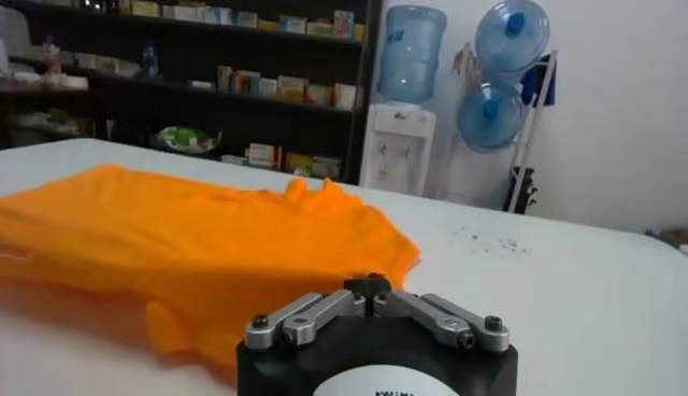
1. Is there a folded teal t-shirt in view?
no
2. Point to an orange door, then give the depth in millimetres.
No orange door in view, so I can't say.
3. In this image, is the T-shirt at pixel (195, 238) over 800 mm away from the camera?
no
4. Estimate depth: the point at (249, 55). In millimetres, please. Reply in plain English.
The estimated depth of the point at (249, 55) from the camera is 1947 mm.
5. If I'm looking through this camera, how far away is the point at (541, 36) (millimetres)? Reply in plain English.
The scene depth at the point at (541, 36) is 1315 mm.
